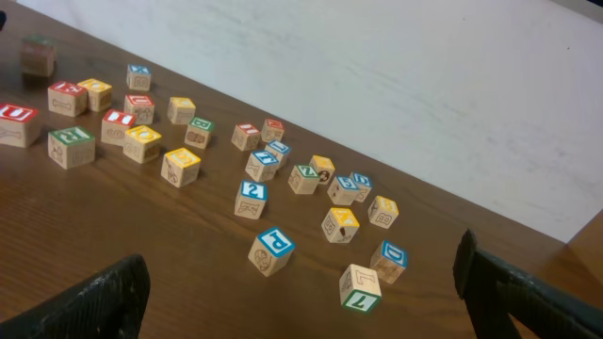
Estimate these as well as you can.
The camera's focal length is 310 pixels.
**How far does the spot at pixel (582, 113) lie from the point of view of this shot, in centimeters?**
52.4

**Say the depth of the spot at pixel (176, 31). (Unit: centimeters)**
58.4

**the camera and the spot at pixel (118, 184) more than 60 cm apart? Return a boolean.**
false

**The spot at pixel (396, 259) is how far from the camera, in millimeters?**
343

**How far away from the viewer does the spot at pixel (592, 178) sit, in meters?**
0.572

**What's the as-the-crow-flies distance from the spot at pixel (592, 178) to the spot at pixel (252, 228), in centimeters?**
64.9

